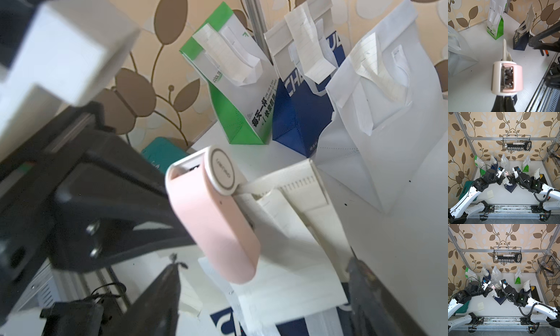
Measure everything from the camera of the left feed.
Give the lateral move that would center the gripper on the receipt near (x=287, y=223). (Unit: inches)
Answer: right by 0.5 inches
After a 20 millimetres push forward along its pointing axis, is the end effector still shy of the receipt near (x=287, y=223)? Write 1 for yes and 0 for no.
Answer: 1
